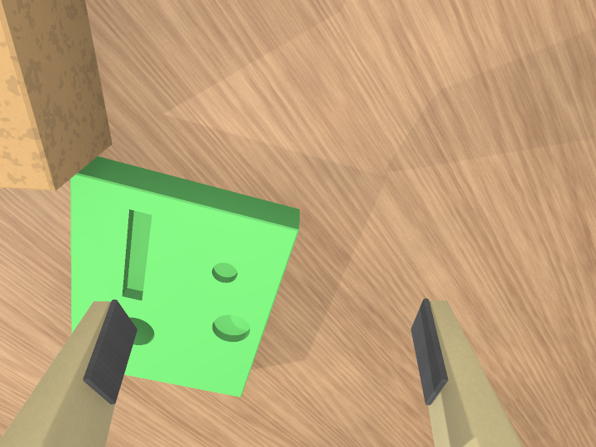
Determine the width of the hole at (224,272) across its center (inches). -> 0.4
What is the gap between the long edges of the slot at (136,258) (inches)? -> 0.3
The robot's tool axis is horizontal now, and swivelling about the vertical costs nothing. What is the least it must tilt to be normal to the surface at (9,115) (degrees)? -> 90
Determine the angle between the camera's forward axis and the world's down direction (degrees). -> 31
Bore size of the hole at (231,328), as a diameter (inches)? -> 0.6
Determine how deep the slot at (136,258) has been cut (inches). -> 0.2
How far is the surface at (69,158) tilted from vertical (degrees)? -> 0
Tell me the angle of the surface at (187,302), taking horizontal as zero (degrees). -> 0
